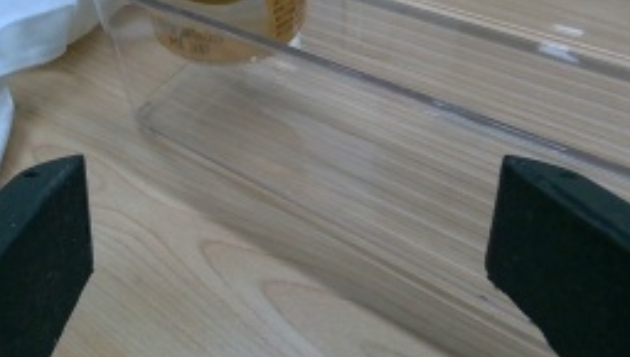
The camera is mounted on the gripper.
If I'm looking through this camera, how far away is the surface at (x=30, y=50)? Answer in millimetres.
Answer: 235mm
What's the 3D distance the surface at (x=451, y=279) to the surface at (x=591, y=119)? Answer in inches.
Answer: 4.2in
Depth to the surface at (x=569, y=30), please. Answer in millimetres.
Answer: 284mm
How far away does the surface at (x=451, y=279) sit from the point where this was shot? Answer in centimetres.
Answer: 19.3cm
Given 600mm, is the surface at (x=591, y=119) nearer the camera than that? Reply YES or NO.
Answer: YES
